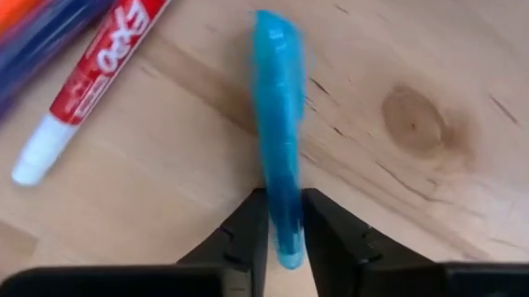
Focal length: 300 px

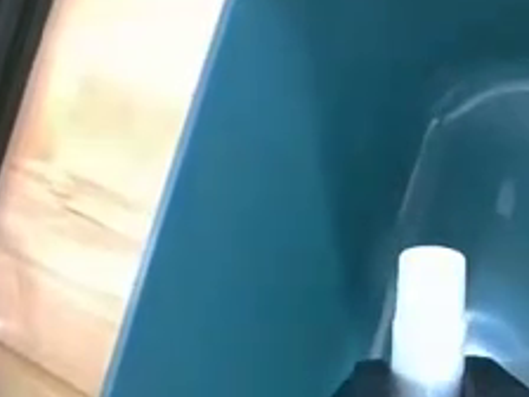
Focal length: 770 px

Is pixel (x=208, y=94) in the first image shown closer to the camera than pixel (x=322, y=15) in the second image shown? yes
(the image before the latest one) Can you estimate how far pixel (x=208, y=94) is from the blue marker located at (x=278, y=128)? 0.9 in
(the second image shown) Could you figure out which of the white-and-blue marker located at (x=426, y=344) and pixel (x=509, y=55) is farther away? pixel (x=509, y=55)
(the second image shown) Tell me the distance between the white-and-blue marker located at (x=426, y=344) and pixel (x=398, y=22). 4.5 in
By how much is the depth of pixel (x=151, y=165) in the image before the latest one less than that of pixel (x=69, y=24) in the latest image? 9.9 in
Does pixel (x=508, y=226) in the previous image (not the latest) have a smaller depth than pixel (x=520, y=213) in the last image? yes
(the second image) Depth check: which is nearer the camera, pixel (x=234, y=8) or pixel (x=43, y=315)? pixel (x=234, y=8)
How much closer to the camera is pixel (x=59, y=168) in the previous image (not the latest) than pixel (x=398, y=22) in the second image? 3.8 in
